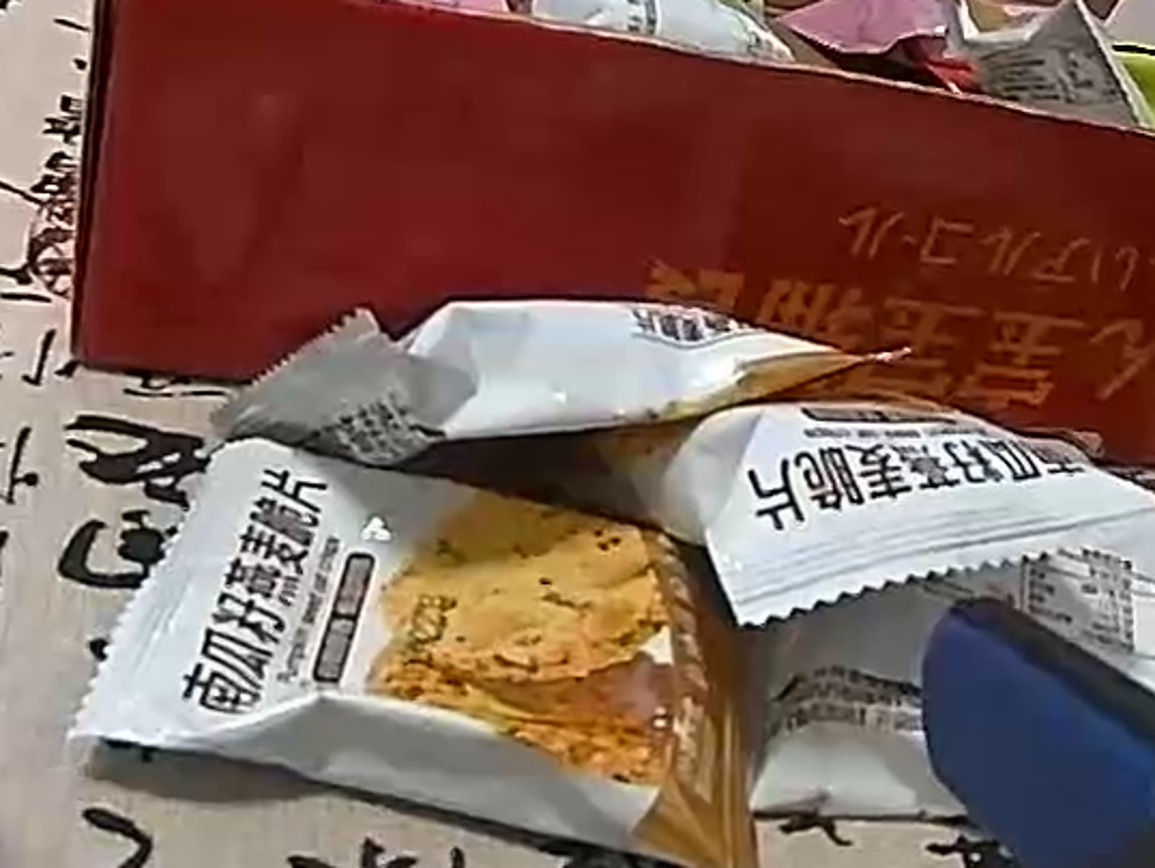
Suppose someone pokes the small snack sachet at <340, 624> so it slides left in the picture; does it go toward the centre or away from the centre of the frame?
away from the centre
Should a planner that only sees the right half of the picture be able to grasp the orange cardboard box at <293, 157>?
no
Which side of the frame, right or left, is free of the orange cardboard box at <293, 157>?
right
